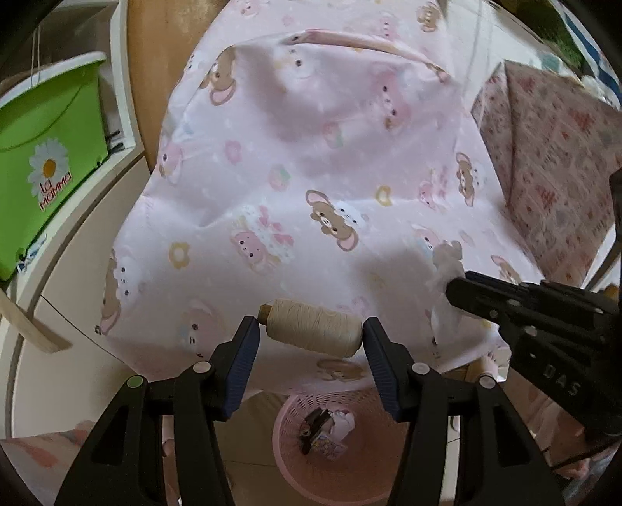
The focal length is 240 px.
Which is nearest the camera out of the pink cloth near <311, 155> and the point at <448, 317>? the point at <448, 317>
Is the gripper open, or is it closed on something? Closed on something, with its jaws held apart by it.
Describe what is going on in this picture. A black gripper holds a spool of cream thread in front of a pale pink cloth printed with cartoon animals. Below it is a pink basket with a few small items inside, and a green bucket with a daisy on it sits on a shelf to the left. Another patterned cloth hangs on the right.
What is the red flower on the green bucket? The flower is white with a yellow center, like a daisy.
